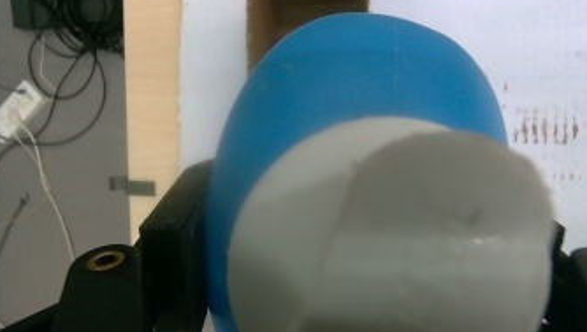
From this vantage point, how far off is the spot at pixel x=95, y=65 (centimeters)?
108.6
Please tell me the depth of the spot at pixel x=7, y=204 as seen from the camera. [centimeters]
117.0
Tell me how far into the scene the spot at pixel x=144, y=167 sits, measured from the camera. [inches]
20.1
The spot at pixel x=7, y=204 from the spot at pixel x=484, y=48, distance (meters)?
1.353
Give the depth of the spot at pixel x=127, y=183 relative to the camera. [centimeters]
51.5
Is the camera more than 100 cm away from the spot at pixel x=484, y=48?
No
